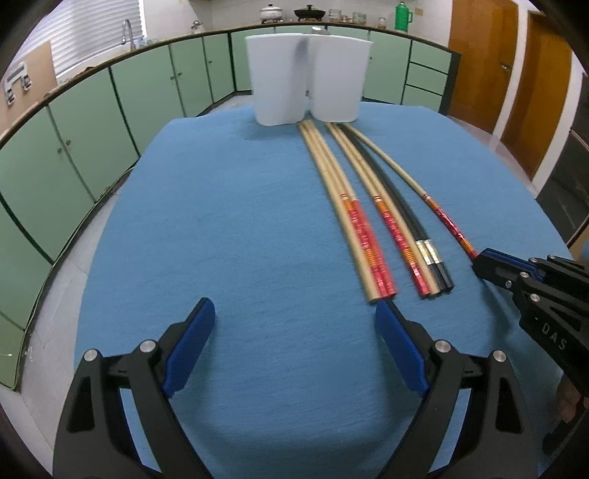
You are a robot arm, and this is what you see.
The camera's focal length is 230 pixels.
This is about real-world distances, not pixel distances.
the spot at (317, 88) distance from the spot at (144, 138) ... 145.2 cm.
the spot at (319, 324) camera depth ... 11.7 cm.
the spot at (317, 88) depth estimate ... 23.6 cm.
the spot at (144, 138) camera depth ... 113.4 cm.
the spot at (133, 295) observed depth ... 12.5 cm.
